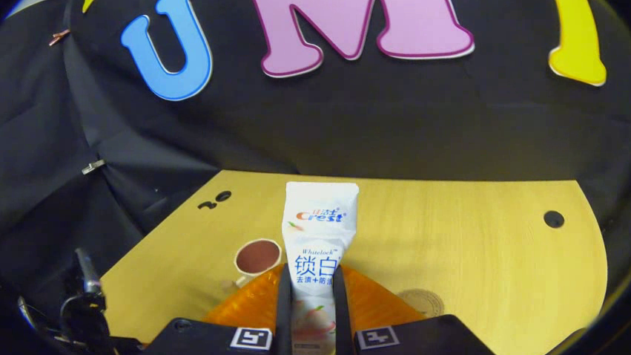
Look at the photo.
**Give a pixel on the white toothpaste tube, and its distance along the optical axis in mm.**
(317, 245), 137 mm

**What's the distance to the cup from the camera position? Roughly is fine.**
348 mm

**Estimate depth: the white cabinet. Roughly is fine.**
I can't answer that: there isn't a white cabinet in the photo.

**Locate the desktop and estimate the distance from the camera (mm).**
(486, 261), 305 mm

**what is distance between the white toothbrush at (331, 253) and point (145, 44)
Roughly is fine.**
I can't tell, because I don't see any white toothbrush.

